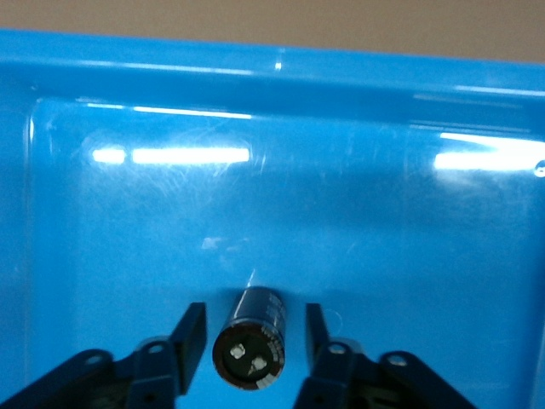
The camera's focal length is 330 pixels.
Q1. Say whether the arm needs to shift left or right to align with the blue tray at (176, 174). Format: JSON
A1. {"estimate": "left"}

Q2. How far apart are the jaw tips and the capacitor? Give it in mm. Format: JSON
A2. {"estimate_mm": 35}

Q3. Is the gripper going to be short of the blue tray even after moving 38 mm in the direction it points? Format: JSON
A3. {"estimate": false}

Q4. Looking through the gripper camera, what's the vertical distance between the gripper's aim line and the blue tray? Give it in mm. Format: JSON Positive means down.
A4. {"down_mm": -79}

